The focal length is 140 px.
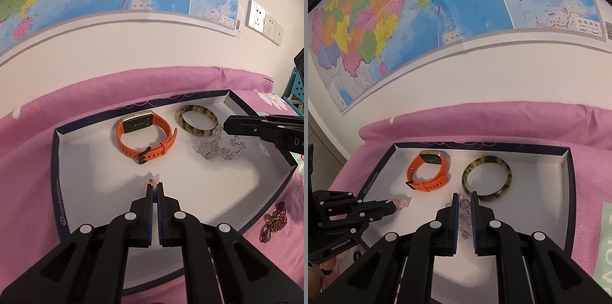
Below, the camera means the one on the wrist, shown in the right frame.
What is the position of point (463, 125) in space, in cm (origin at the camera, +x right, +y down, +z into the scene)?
(0.6, -4.9, 25.7)

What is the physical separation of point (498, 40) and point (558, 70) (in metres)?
0.091

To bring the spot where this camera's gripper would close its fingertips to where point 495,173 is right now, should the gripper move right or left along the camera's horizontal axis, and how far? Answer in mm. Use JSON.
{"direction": "right", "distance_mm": 40}

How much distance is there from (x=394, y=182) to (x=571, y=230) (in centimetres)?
25.8

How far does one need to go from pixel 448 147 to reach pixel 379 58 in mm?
260

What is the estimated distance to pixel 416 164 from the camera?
226mm

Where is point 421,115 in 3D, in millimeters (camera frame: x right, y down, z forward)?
(-85, -81, 301)

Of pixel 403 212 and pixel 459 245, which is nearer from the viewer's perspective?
pixel 459 245

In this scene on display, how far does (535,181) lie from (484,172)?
0.210 ft

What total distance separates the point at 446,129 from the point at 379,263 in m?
0.258

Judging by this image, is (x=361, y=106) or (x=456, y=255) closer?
(x=456, y=255)

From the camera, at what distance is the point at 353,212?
125mm

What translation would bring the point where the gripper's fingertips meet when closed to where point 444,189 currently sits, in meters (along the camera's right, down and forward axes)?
(-0.025, 0.004, 0.058)

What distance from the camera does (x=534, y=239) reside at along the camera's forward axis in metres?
0.054

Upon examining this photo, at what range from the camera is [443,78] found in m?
0.231

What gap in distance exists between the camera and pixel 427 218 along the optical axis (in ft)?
0.528

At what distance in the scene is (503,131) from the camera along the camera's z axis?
22.6 centimetres

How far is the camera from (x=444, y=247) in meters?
0.059

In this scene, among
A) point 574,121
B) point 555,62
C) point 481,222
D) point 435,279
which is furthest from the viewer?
point 574,121

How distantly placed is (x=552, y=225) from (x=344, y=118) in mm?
852

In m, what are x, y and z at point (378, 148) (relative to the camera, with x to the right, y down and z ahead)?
(-0.221, -0.014, 0.344)

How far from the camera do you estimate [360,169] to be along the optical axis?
0.318 m

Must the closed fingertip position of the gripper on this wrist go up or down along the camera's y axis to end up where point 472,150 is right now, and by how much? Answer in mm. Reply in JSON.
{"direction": "up", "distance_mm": 48}

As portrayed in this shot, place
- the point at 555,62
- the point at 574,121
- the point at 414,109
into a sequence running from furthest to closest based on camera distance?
the point at 414,109 > the point at 574,121 > the point at 555,62

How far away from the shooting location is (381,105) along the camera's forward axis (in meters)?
0.353

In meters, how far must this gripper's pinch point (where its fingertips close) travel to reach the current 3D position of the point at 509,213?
0.051

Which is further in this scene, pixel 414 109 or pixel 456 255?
pixel 414 109
